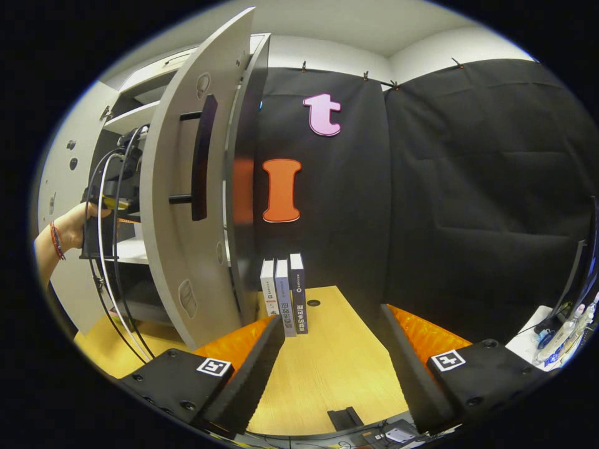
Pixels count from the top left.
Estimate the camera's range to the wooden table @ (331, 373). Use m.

approximately 0.365 meters

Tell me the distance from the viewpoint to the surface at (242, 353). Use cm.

approximately 8.3 centimeters

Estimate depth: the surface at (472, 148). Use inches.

approximately 19.0 inches

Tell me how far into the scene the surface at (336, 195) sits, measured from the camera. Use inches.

approximately 32.9 inches

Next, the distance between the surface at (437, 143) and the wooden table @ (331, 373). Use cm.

approximately 100.5 centimeters

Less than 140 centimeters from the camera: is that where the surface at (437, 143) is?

yes

